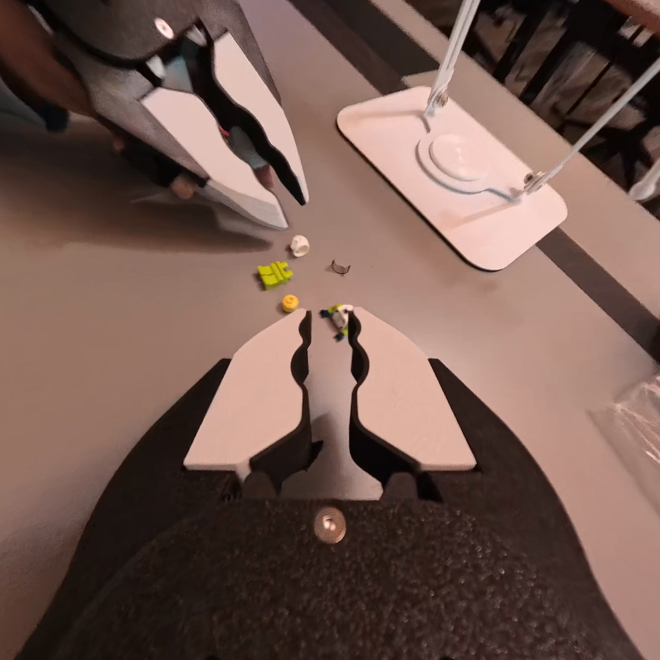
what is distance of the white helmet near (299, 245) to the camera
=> ~20.0 cm
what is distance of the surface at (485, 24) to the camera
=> ~201.8 cm
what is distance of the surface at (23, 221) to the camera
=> ~17.9 cm
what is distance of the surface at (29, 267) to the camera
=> ~16.9 cm
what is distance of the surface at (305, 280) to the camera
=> ~20.3 cm
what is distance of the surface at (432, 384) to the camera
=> ~8.5 cm
